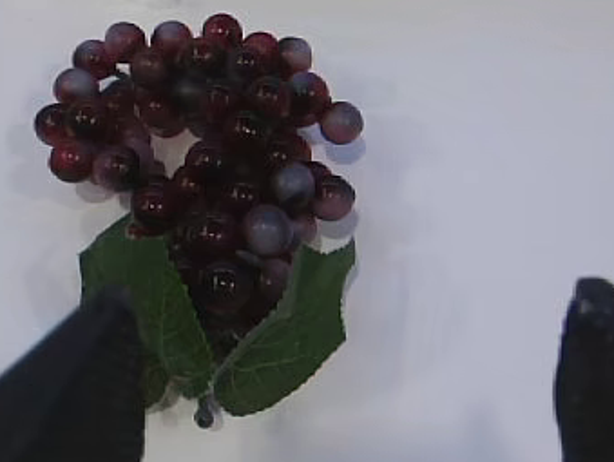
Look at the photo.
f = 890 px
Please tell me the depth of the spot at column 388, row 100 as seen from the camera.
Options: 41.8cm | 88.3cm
41.8cm

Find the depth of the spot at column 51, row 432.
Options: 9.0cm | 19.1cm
9.0cm

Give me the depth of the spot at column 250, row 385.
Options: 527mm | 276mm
276mm

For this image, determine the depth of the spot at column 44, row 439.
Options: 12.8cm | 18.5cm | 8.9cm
8.9cm

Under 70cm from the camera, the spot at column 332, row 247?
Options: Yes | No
Yes

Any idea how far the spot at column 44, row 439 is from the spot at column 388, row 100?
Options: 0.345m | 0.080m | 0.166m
0.345m

